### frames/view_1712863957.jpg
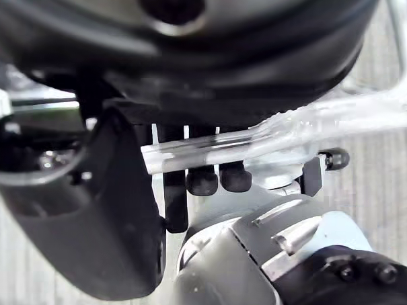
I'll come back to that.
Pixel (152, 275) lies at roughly 0.076 m from the camera.
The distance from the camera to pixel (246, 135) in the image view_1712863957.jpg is 0.102 m.
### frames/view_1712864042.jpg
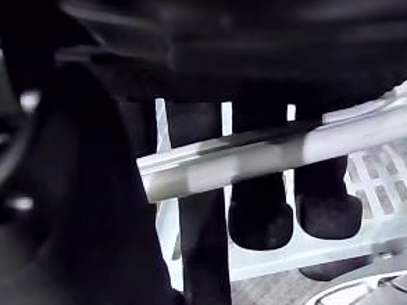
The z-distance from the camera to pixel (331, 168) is 0.123 m.
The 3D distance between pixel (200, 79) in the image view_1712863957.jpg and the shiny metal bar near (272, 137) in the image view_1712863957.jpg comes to 0.064 m.
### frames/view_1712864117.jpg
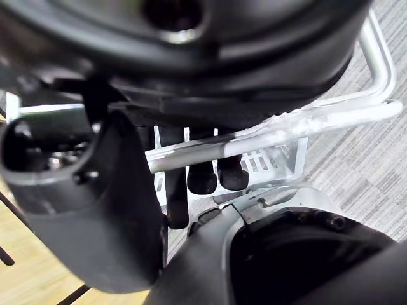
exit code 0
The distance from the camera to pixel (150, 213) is 0.068 m.
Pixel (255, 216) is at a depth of 0.119 m.
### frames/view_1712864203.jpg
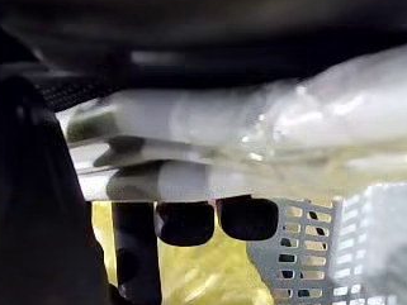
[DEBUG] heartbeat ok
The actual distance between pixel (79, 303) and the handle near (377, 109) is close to 0.056 m.
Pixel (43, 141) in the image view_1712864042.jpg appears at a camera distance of 0.048 m.
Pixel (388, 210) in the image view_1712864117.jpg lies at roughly 0.591 m from the camera.
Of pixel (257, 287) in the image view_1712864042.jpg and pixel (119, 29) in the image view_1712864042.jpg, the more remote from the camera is pixel (257, 287) in the image view_1712864042.jpg.
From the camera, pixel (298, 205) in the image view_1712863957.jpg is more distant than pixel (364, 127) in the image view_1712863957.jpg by 0.035 m.
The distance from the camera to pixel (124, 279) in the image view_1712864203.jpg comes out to 0.123 m.
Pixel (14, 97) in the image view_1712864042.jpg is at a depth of 0.048 m.
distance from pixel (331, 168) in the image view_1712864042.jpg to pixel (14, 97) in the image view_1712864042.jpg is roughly 0.096 m
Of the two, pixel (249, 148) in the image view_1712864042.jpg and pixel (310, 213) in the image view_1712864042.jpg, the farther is pixel (310, 213) in the image view_1712864042.jpg.
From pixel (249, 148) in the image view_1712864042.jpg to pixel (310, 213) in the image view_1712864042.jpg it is 0.039 m.
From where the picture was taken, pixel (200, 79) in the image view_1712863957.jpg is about 0.050 m away.
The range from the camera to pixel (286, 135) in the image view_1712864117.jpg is 0.096 m.
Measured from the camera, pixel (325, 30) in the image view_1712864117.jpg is 0.044 m away.
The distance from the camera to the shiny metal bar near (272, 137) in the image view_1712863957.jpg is 0.102 m.
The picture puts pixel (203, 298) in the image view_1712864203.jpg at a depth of 0.146 m.
